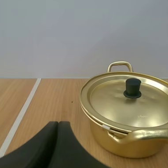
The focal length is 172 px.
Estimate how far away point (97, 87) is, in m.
0.315
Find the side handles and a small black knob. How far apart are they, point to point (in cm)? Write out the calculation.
Side handles: pixel (147, 135), depth ≈ 20.2 cm
Small black knob: pixel (132, 87), depth ≈ 26.0 cm
Offset across the image ≈ 5.6 cm
Depth offset = 26.0 - 20.2 = 5.8 cm
Straight-line distance = √(offset across the image² + depth offset²) = √(5.6² + 5.8²) = 8.1 cm
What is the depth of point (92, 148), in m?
0.279
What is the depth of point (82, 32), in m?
0.426
